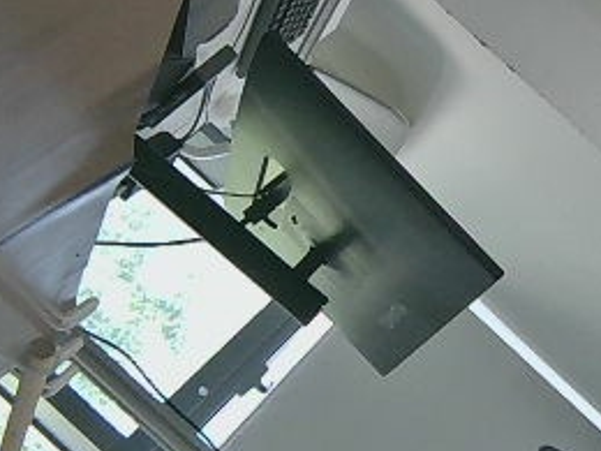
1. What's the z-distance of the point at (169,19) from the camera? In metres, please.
0.893
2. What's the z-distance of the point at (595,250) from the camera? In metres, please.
2.490
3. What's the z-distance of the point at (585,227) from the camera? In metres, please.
2.461
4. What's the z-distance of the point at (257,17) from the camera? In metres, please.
1.407
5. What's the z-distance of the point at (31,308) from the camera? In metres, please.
0.625
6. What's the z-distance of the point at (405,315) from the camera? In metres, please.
1.183
